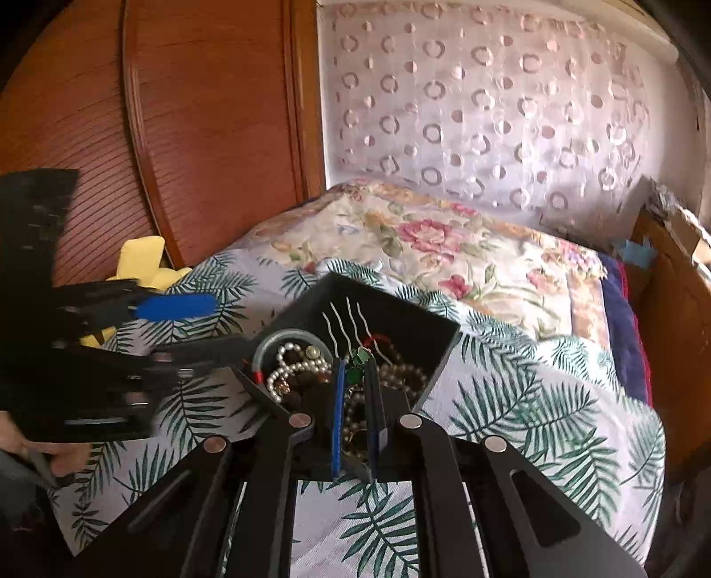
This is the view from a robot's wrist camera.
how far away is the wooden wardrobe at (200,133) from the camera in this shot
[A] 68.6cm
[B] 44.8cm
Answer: A
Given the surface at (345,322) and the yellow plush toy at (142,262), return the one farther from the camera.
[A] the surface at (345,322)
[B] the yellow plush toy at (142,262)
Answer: B
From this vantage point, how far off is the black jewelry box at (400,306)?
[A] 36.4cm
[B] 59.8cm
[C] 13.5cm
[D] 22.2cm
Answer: D
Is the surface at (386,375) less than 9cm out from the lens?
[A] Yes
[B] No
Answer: B
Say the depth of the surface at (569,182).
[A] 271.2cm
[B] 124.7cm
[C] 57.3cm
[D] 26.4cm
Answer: B
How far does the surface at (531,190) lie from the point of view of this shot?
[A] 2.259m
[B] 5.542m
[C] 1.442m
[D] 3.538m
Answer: C
